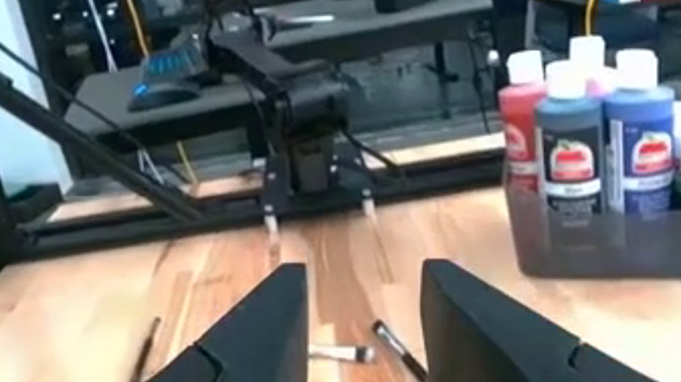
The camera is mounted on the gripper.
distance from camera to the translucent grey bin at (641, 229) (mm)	487
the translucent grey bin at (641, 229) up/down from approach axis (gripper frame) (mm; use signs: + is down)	156
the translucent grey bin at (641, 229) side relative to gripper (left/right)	right
